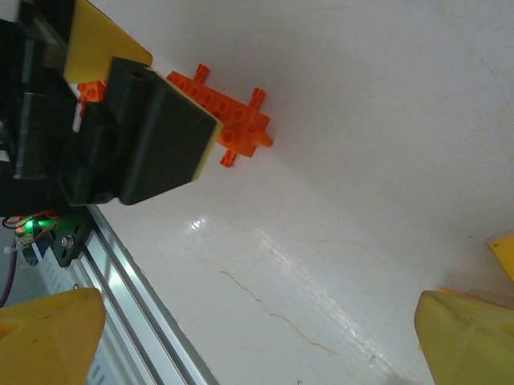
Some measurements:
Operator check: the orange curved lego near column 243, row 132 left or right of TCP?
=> Left.
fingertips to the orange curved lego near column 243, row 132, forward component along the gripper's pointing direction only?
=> 5.3in.
